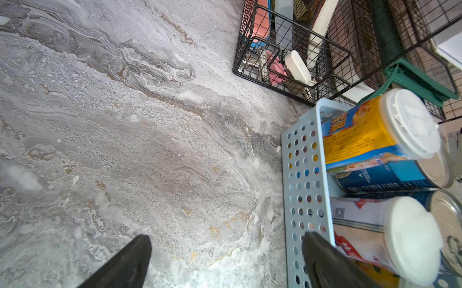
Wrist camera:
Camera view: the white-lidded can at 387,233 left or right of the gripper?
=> right
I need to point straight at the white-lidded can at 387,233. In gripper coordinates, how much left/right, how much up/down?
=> right by 13.1 cm, down by 3.0 cm
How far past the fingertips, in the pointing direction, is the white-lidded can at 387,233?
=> 2.5 cm
